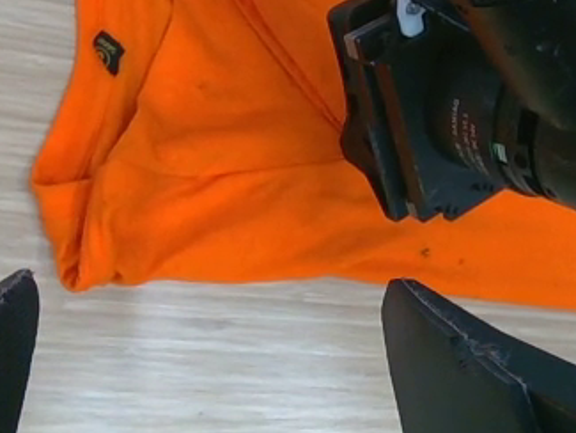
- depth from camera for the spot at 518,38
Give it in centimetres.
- 16.9 cm
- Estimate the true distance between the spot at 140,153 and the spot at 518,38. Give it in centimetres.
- 21.6 cm
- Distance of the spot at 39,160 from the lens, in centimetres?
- 33.1 cm
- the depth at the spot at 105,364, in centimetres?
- 34.1 cm
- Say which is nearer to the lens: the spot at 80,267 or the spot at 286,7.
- the spot at 80,267
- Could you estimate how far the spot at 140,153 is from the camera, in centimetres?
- 34.2 cm
